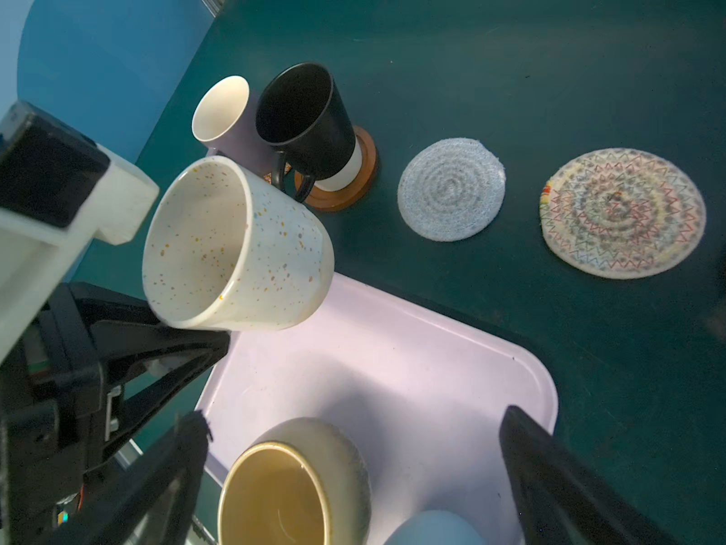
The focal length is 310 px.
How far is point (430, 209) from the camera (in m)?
0.312
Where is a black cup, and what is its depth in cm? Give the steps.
Location: (315, 157)
Opposite edges: (269, 145), (346, 114)
Size in the image = sqrt((346 - 269)**2 + (145 - 114)**2) = 83 px
Real size ~ 8.3 cm
Distance = focal length * real size / size in the image = 310 * 8.3 / 83 = 31.0 cm
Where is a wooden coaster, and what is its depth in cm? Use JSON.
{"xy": [330, 201], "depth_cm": 35.9}
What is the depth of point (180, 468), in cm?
8.2
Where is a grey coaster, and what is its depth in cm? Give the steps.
Location: (451, 186)
Opposite edges: (413, 229), (490, 151)
Size in the image = sqrt((490 - 413)**2 + (229 - 151)**2) = 110 px
Real size ~ 10.5 cm
Distance = focal length * real size / size in the image = 310 * 10.5 / 110 = 29.6 cm
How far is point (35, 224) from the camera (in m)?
0.107
